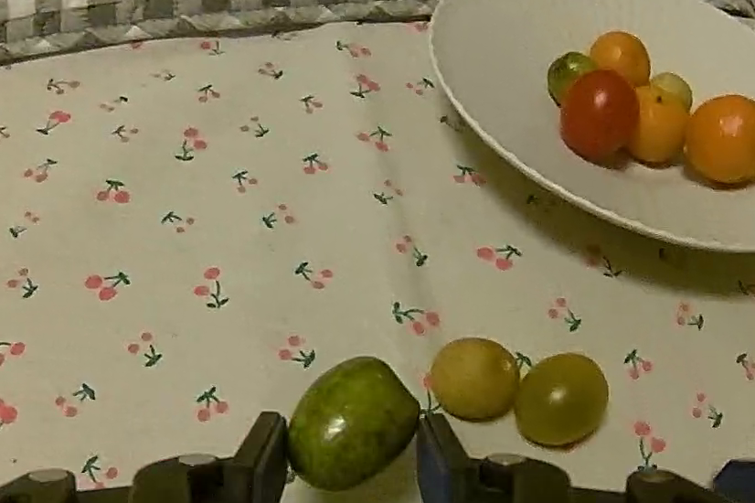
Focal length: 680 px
Is the mottled green fruit seen at (347, 422) narrower than 1.8 cm or not?
No.
How do I get the plate seen at (507, 19) to the location of the mottled green fruit seen at (347, 422)? Answer in camera directions: left/right, up/down, forward/back. (in centimeters)
Left 7.9 cm, down 15.9 cm, back 18.0 cm.
When the plate seen at (507, 19) is moved to the cherry-print cloth seen at (89, 249), does it go right or left in the photo?
Left.
On screen, must the cherry-print cloth seen at (89, 249) move down or up to reach the plate seen at (507, 19)?
Up.
Look at the mottled green fruit seen at (347, 422). Is the cherry-print cloth seen at (89, 249) closer to the camera than that, or farther?
Farther.
